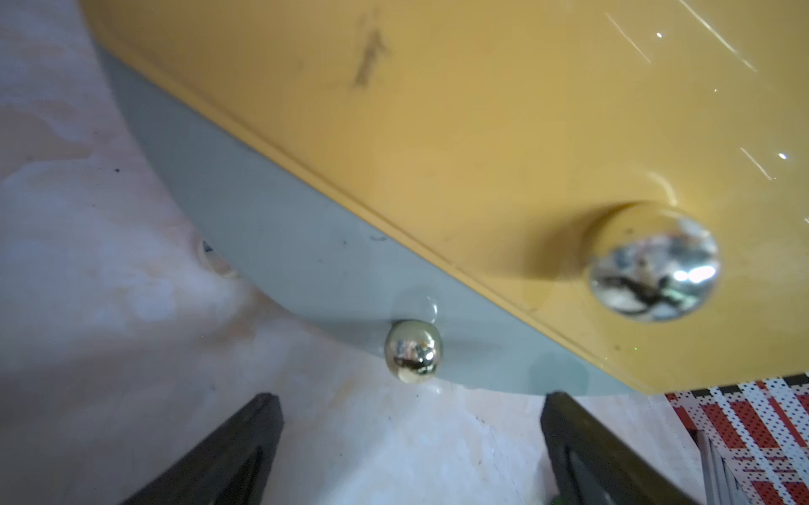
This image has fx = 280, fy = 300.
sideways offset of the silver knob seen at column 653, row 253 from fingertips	Right: 1.8 inches
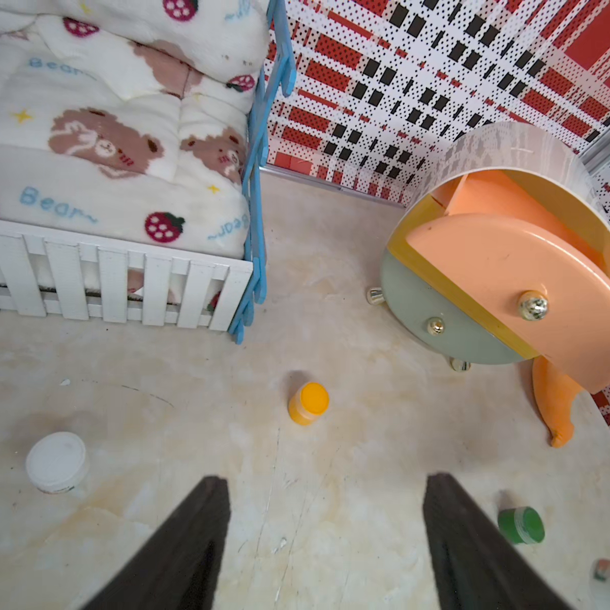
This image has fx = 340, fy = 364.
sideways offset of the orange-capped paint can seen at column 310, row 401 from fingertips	Left: 0.5 inches
